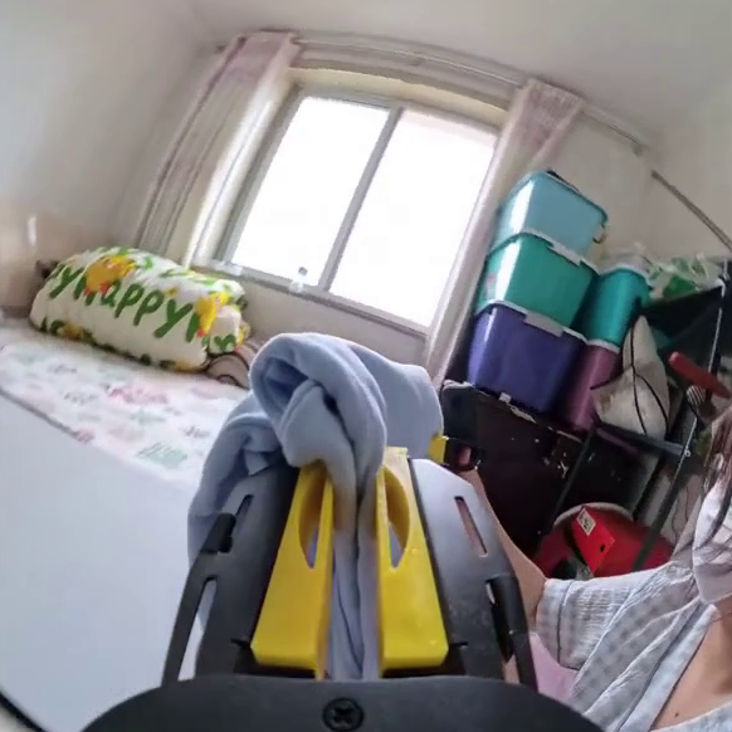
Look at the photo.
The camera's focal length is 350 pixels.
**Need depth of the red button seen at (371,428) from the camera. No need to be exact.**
red button not visible

**How far does the camera sit from the spot at (630,272)? No need to be exact.**
about 1.2 m

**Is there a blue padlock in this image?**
no

